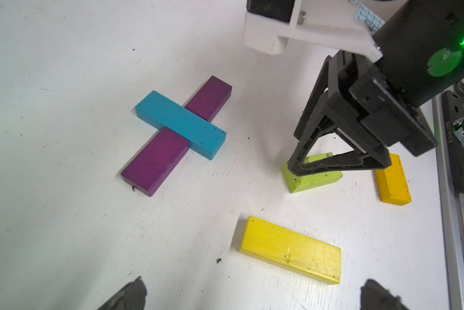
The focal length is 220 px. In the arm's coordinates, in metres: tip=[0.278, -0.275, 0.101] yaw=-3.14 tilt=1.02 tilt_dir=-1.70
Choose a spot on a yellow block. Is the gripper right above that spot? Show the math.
Yellow block: at (276, 245)
Going straight down, the gripper lands at: (226, 298)
Error right in the picture ≈ 0.040 m
Error up in the picture ≈ 0.038 m
Picture right, in the arm's axes = (cos(yaw), sin(yaw)) = (cos(-3.14), sin(-3.14)) = (-1.000, -0.002)
Picture up, in the arm's axes = (-sin(yaw), cos(yaw)) = (0.002, -1.000)
Move = error right · picture right + error up · picture up = 0.040 · (-1.000, -0.002) + 0.038 · (0.002, -1.000) = (-0.040, -0.038) m
Target = tip + move = (0.278, -0.275) + (-0.040, -0.038) = (0.238, -0.313) m
Distance to move = √((-0.040)² + (-0.038)²) = 0.055 m
Lined up (within 0.02 m)? 0.055 ≥ 0.02, so no
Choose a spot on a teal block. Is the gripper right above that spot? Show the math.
Teal block: at (158, 110)
Going straight down, the gripper lands at: (226, 298)
Error right in the picture ≈ -0.081 m
Error up in the picture ≈ 0.155 m
Picture right, in the arm's axes = (cos(yaw), sin(yaw)) = (cos(-3.14), sin(-3.14)) = (-1.000, -0.002)
Picture up, in the arm's axes = (-sin(yaw), cos(yaw)) = (0.002, -1.000)
Move = error right · picture right + error up · picture up = -0.081 · (-1.000, -0.002) + 0.155 · (0.002, -1.000) = (0.081, -0.155) m
Target = tip + move = (0.278, -0.275) + (0.081, -0.155) = (0.359, -0.430) m
Distance to move = √(0.081² + (-0.155)²) = 0.175 m
Lined up (within 0.02 m)? 0.175 ≥ 0.02, so no
